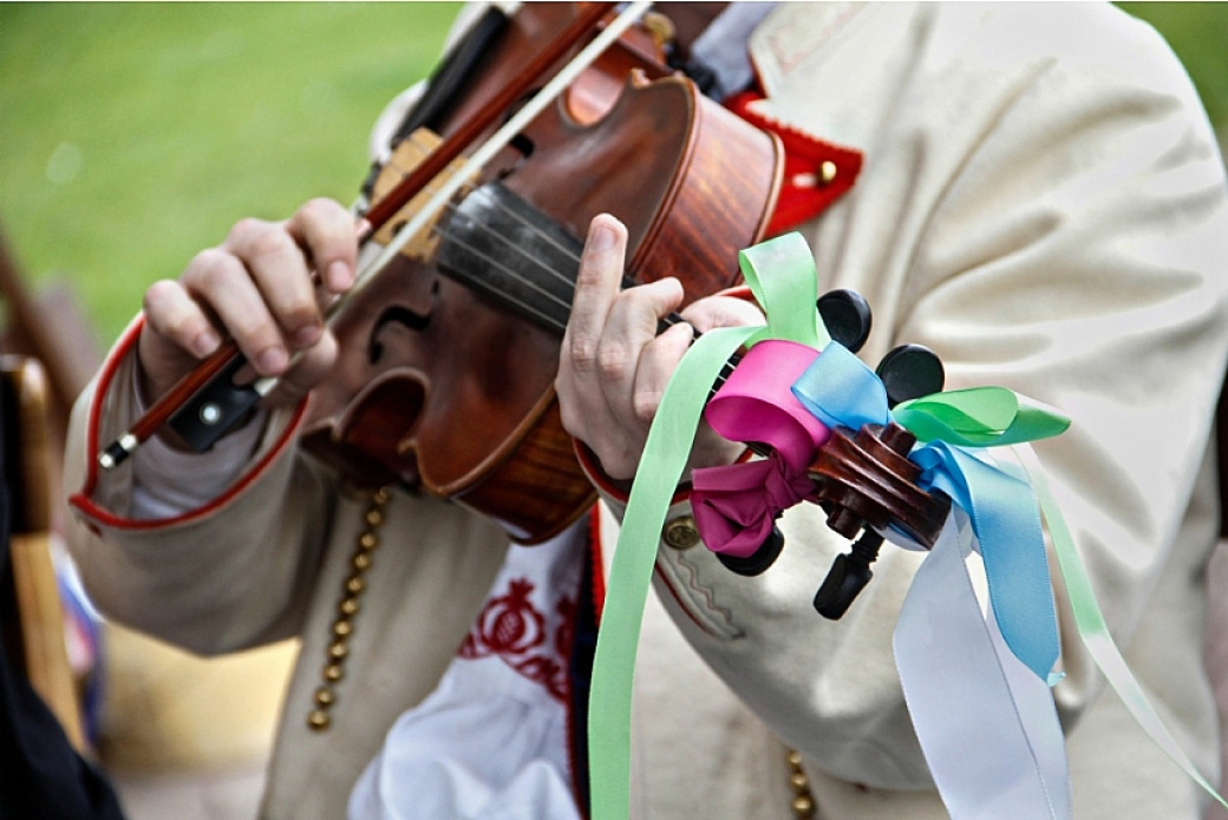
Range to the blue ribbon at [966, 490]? 696 mm
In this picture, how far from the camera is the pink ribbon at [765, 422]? 714 mm
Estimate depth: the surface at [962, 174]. 990 mm
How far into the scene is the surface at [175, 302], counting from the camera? 997 mm
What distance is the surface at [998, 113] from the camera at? 991 mm
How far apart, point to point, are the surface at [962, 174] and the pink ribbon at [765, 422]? 327 mm
